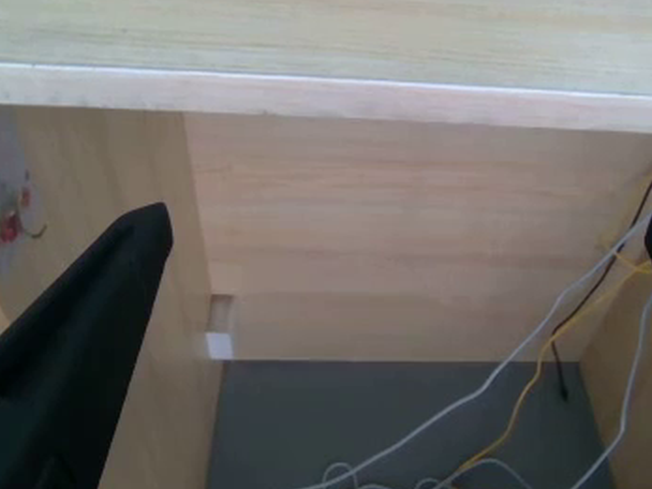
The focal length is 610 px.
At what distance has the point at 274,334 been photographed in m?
1.153

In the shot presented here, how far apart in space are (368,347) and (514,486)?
35.8 cm

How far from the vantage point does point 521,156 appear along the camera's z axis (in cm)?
86.3

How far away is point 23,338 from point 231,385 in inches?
43.88

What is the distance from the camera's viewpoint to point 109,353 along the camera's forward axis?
10.3 centimetres

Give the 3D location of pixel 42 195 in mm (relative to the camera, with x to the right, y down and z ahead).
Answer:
(-191, -32, 429)

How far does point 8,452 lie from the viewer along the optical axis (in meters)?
0.075

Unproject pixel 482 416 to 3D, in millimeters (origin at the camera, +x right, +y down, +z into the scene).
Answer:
(291, 325, 1140)

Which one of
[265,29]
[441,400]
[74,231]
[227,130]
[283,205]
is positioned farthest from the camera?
[441,400]

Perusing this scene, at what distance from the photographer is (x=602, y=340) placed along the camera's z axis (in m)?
1.117

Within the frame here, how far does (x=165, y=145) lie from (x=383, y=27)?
0.502 m

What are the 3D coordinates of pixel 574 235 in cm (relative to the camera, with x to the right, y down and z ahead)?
(39.6, -1.3, 96.8)

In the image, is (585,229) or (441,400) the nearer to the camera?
(585,229)

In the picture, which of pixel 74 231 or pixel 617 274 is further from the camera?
pixel 617 274

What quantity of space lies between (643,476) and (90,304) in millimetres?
1114

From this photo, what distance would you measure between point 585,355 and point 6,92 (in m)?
1.162

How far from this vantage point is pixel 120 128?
578 millimetres

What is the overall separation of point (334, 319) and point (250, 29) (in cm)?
88.6

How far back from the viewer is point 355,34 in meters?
0.274

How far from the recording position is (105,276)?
10.7 cm

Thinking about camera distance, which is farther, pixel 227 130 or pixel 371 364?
pixel 371 364

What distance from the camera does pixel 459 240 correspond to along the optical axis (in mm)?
983

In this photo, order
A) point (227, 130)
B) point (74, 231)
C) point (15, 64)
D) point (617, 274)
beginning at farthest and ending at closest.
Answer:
1. point (617, 274)
2. point (227, 130)
3. point (74, 231)
4. point (15, 64)
